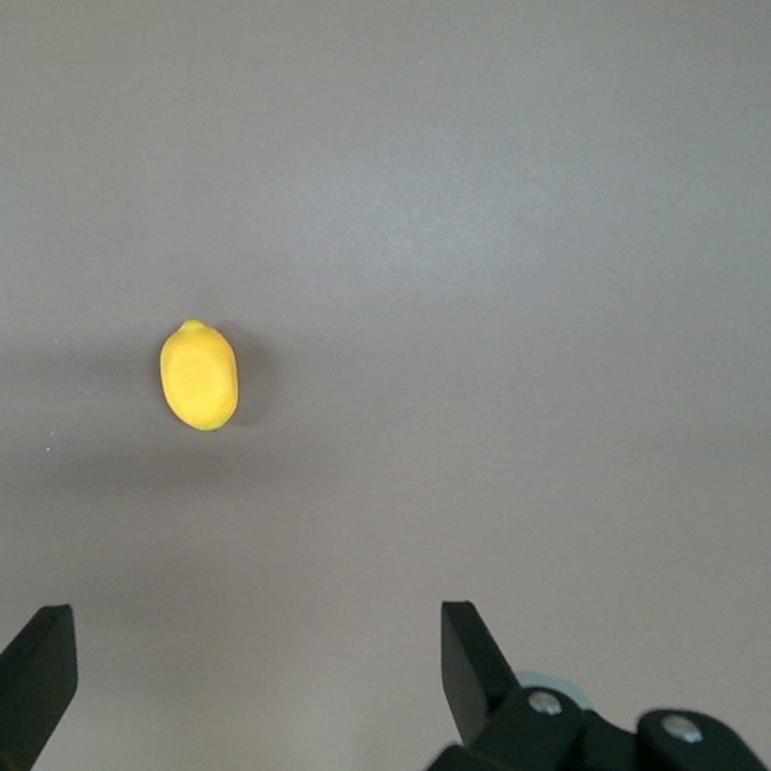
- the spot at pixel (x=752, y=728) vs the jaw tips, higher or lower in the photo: lower
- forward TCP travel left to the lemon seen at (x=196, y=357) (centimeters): 33.1
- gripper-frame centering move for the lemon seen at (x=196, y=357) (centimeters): left 6.6, up 4.6
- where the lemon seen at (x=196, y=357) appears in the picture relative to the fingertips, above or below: above
